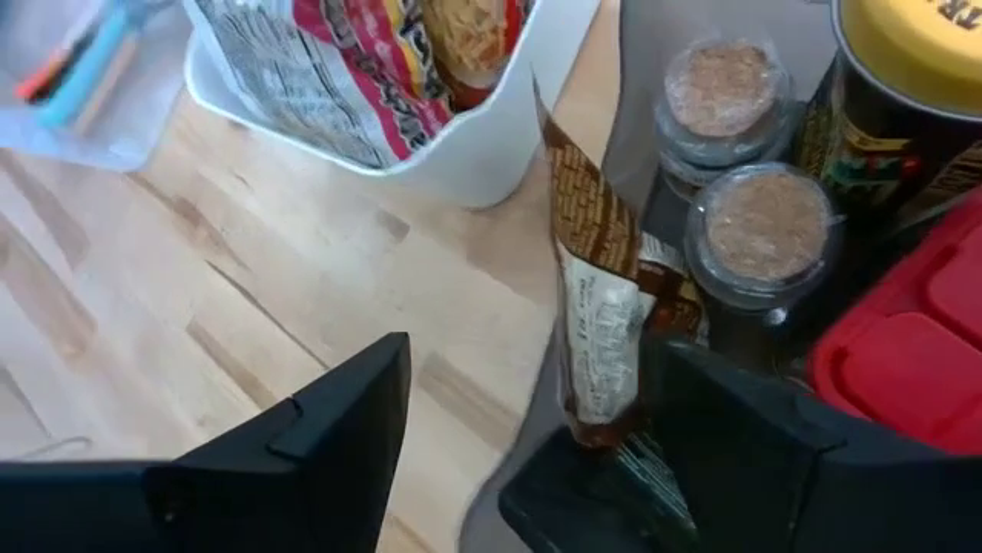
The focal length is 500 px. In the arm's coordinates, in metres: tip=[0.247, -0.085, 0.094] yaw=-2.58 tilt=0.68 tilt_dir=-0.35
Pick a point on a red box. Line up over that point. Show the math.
Red box: pixel (904, 361)
Spot straight below the gripper: (560, 357)
Offset right in the image ≈ 0.069 m
Offset up in the image ≈ -0.001 m
Image right, in the arm's axes = (cos(yaw), sin(yaw)) = (cos(-2.58), sin(-2.58)) = (-0.846, -0.533)
Image up, in the arm's axes = (-sin(yaw), cos(yaw)) = (0.533, -0.846)
Move = offset right × image right + offset up × image up = 0.069 × (-0.846, -0.533) + (-0.001) × (0.533, -0.846) = (-0.059, -0.036) m
Goal = tip + move = (0.247, -0.085) + (-0.059, -0.036) = (0.188, -0.121) m
Length of the move = √((-0.059)² + (-0.036)²) = 0.069 m
Lined up before moving (within 0.02 m)? 0.069 ≥ 0.02, so no
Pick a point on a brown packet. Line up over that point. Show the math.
Brown packet: pixel (597, 292)
Spot straight below the gripper: (560, 357)
Offset right in the image ≈ 0.010 m
Offset up in the image ≈ 0.015 m
Image right, in the arm's axes = (cos(yaw), sin(yaw)) = (cos(-2.58), sin(-2.58)) = (-0.846, -0.533)
Image up, in the arm's axes = (-sin(yaw), cos(yaw)) = (0.533, -0.846)
Move = offset right × image right + offset up × image up = 0.010 × (-0.846, -0.533) + 0.015 × (0.533, -0.846) = (0.000, -0.018) m
Goal = tip + move = (0.247, -0.085) + (0.000, -0.018) = (0.247, -0.103) m
Length of the move = √(0.000² + (-0.018)²) = 0.018 m
Lined up before moving (within 0.02 m)? 0.018 < 0.02, so yes
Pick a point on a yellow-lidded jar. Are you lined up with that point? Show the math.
Yellow-lidded jar: pixel (915, 62)
Spot straight below the gripper: (560, 357)
Offset right in the image ≈ 0.069 m
Offset up in the image ≈ 0.048 m
Image right, in the arm's axes = (cos(yaw), sin(yaw)) = (cos(-2.58), sin(-2.58)) = (-0.846, -0.533)
Image up, in the arm's axes = (-sin(yaw), cos(yaw)) = (0.533, -0.846)
Move = offset right × image right + offset up × image up = 0.069 × (-0.846, -0.533) + 0.048 × (0.533, -0.846) = (-0.033, -0.077) m
Goal = tip + move = (0.247, -0.085) + (-0.033, -0.077) = (0.214, -0.162) m
Length of the move = √((-0.033)² + (-0.077)²) = 0.084 m
Lined up (within 0.02 m)? 0.084 ≥ 0.02, so no
